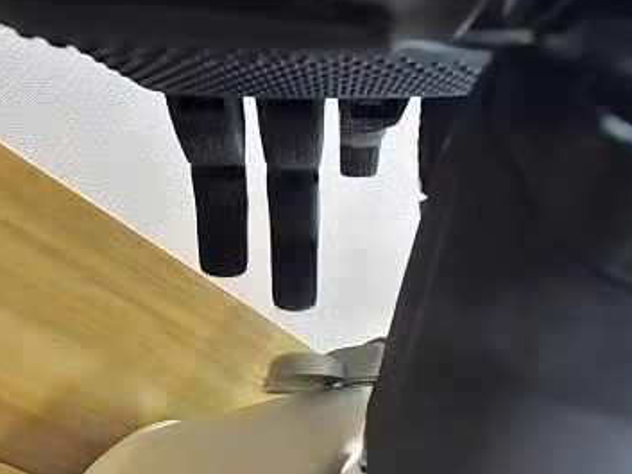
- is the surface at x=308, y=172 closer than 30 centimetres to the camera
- Yep.
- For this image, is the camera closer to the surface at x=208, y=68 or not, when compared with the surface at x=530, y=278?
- Nope.
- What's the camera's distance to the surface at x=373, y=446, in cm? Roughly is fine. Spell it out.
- Six centimetres.
